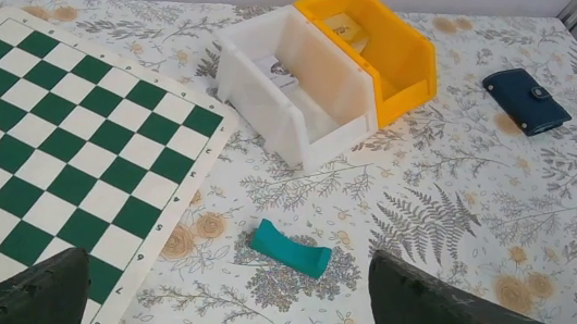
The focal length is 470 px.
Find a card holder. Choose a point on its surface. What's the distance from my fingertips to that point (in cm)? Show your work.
Where the fingertips would meet: pixel (225, 259), depth ≈ 14.9 cm
Card holder: pixel (526, 100), depth ≈ 64.8 cm
Ahead = object depth - fingertip depth = 64.8 - 14.9 = 49.9 cm
Right of the fingertips ≈ 41.3 cm
Down from the fingertips ≈ -15.9 cm
Distance = sqrt(ahead^2 + right^2 + down^2) = sqrt(49.9^2 + 41.3^2 + (-15.9)^2) = 66.7 cm
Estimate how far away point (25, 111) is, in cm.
50.6
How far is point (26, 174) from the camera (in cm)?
46.6
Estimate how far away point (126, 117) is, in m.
0.53
